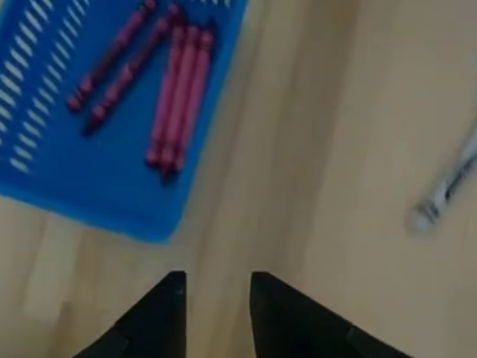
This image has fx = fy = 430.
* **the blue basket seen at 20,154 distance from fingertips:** 16.6 cm
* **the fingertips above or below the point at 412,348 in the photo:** above
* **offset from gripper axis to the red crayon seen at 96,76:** left: 6.2 cm / up: 4.9 cm
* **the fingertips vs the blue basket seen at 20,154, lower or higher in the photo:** lower
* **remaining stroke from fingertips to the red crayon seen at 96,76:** 15.5 cm
